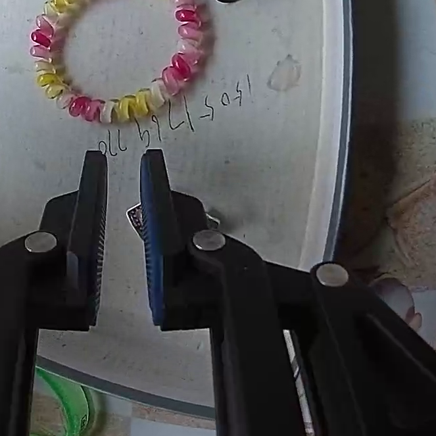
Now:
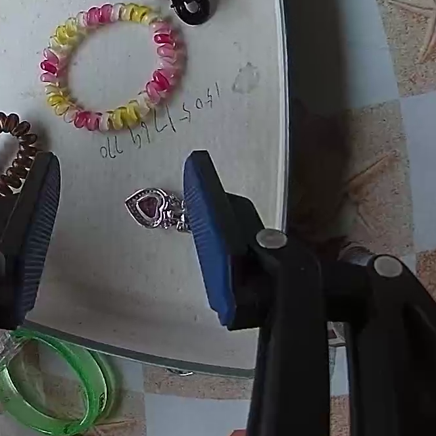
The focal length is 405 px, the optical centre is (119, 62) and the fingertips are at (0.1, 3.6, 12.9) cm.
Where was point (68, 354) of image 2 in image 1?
[46, 374]
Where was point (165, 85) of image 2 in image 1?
[186, 72]
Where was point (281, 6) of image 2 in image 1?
out of view
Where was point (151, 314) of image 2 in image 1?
[144, 337]
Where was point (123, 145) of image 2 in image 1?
[128, 141]
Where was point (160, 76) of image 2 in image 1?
[181, 61]
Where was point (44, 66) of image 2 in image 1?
[35, 37]
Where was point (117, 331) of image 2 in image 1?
[106, 357]
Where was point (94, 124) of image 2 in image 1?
[93, 113]
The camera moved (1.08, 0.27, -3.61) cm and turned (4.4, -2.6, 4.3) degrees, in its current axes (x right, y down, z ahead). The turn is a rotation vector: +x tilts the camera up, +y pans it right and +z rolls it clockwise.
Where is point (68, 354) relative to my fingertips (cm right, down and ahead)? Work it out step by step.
Match in image 1: (46, 374)
Lens distortion: too large to triangulate
Depth ~ 16.3 cm
Right of the camera ~ -2.6 cm
Down from the camera ~ 14.6 cm
Offset = (right, down, depth) - fingertips = (-2.6, 14.6, 16.3) - (0.1, 3.6, 12.9) = (-2.7, 11.0, 3.4) cm
Between the fingers? no
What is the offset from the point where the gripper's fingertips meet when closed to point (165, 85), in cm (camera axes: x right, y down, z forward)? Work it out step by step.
Match in image 1: (186, 72)
Lens distortion: small
With the camera's turn undone = (186, 72) rotated by (-4.4, 2.6, -4.3) degrees = (207, 98)
Disparity in x = 207 - 165 = 42 px
Pixels from centre = 207 - 119 = 88 px
Depth = (focal length * move right - pixels from centre * move ahead) / disparity = (405 * 1.08 - 88 * (-3.61)) / 42 = (437.4 - (-317.68)) / 42 = 755.08 / 42 = 18.0 cm
Right of the camera = (x - centre x) * depth / focal length = (165 - 119) * 18.0 / 405 = 2.0 cm
Down from the camera = (y - centre y) * depth / focal length = (85 - 62) * 18.0 / 405 = 1.0 cm
Offset = (right, down, depth) - fingertips = (2.0, 1.0, 18.0) - (0.1, 3.6, 12.9) = (1.9, -2.6, 5.1) cm
Between the fingers? no
